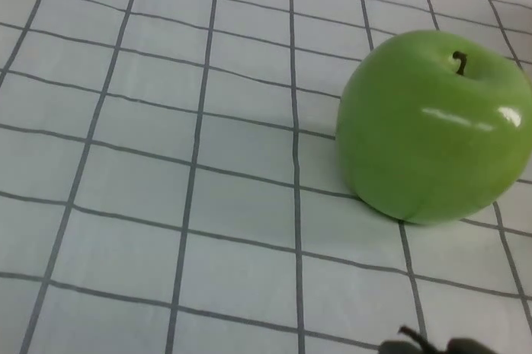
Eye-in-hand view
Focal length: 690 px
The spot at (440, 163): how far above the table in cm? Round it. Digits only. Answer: 4
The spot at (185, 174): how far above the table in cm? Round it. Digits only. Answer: 0
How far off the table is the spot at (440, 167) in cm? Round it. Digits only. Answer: 4
